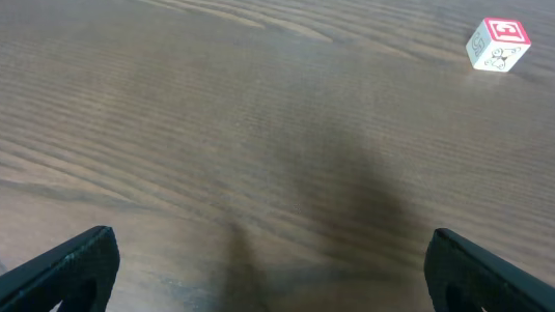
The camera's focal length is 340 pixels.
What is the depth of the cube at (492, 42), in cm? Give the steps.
True size ~ 4.0 cm
Edges: (477, 28), (515, 62)
Size in pixels = sqrt((515 - 477)**2 + (62 - 28)**2) = 51 px
Distance from the camera = focal length * true size / size in pixels = 340 * 4.0 / 51 = 26.7 cm
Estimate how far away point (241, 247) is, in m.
0.194
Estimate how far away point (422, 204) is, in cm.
21.2
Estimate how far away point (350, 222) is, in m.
0.204
